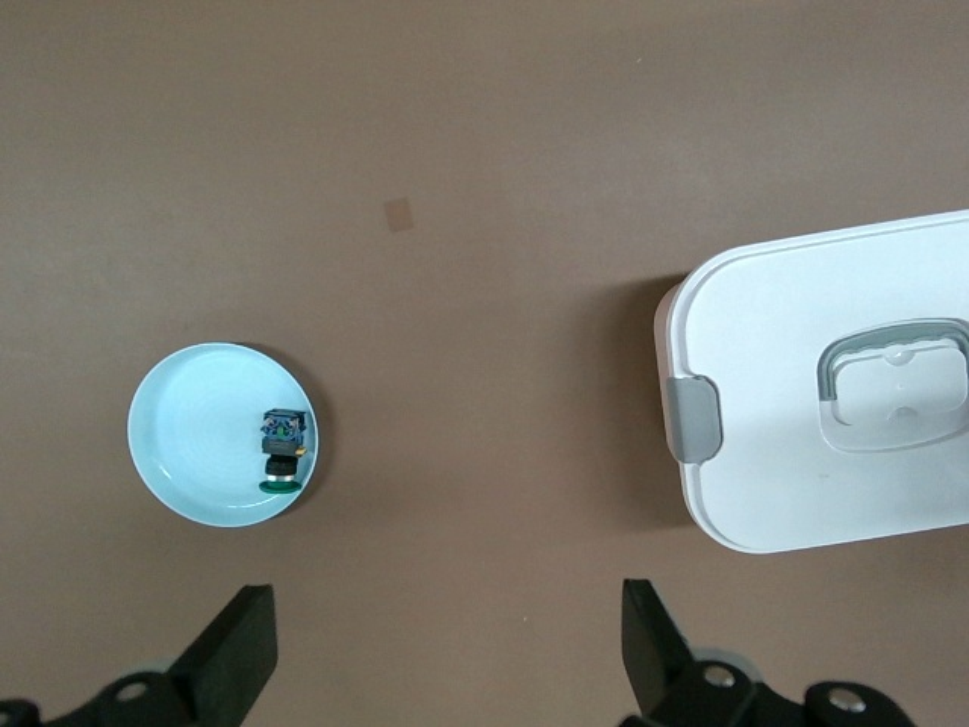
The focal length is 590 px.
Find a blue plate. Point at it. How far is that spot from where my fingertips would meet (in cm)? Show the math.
Where the fingertips would meet: at (452, 591), depth ~ 16.4 cm
Blue plate: at (200, 405), depth ~ 57.6 cm
Ahead = object depth - fingertip depth = 57.6 - 16.4 = 41.2 cm
Right of the fingertips ~ -27.5 cm
Down from the fingertips ~ -2.7 cm
Distance = sqrt(ahead**2 + right**2 + down**2) = sqrt(41.2**2 + (-27.5)**2 + (-2.7)**2) = 49.6 cm
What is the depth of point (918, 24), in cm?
53.9
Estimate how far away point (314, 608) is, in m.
0.614
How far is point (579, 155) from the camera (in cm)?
55.1
